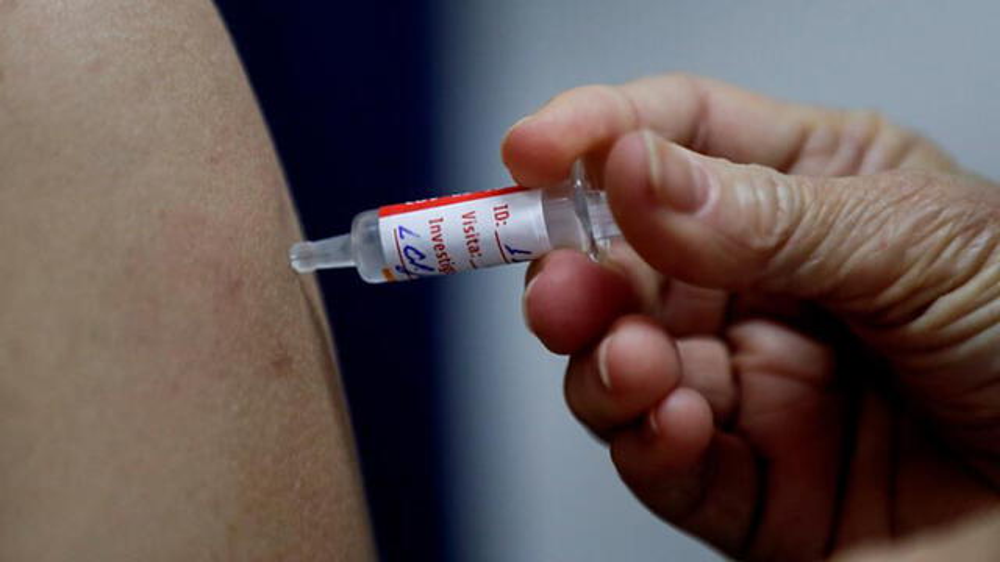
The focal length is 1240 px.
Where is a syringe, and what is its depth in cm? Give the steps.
Position in the image: (467, 231)
Edges: (289, 256), (608, 209)
Size in the image = √((608 − 289)² + (256 − 209)²) = 322 px
Real size ≈ 5.8 cm
Distance from the camera = focal length × real size / size in the image = 1240 × 5.8 / 322 = 22.3 cm
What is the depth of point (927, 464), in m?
0.251
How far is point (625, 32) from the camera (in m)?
0.327
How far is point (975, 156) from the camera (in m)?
0.302
